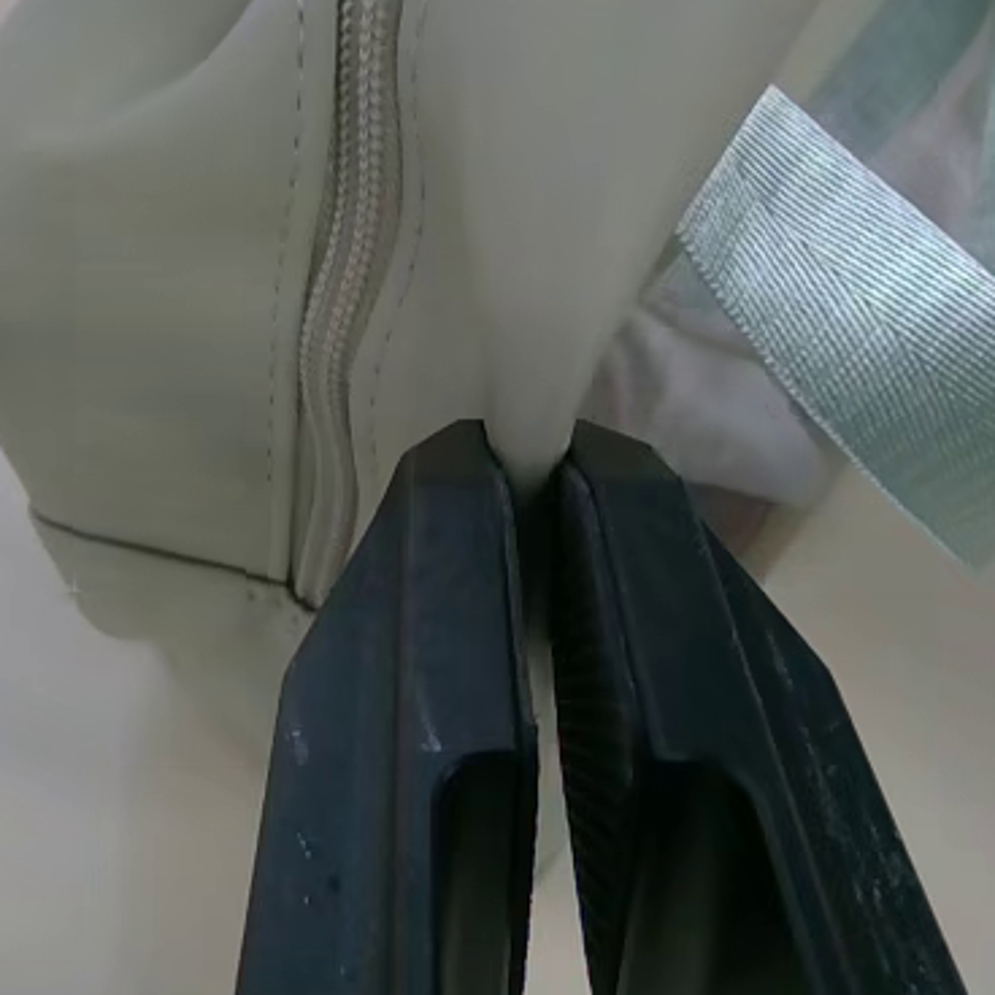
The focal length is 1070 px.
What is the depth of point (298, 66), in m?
0.10
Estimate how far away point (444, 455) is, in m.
0.09
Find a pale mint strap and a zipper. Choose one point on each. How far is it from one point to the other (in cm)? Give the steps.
Pale mint strap: pixel (896, 342), depth ≈ 10.4 cm
Zipper: pixel (360, 187), depth ≈ 10.3 cm
Offset across the image ≈ 5.4 cm
Depth offset = 10.4 - 10.3 = 0.1 cm
Distance = √(offset across the image² + depth offset²) = √(5.4² + 0.1²) = 5.4 cm
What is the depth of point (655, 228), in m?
0.09
